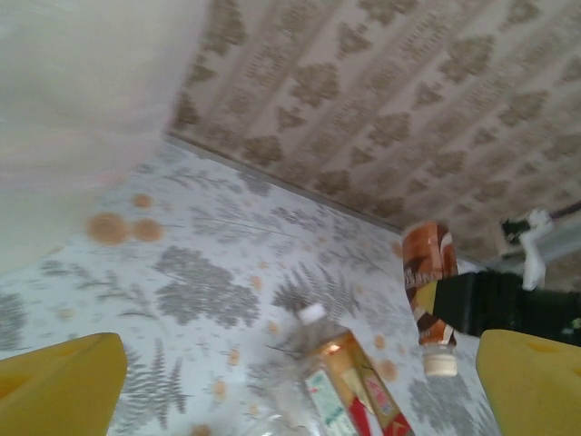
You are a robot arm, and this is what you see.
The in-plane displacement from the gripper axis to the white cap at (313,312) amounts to 1 inch right and 9 inches down.
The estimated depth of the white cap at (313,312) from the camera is 18 inches.
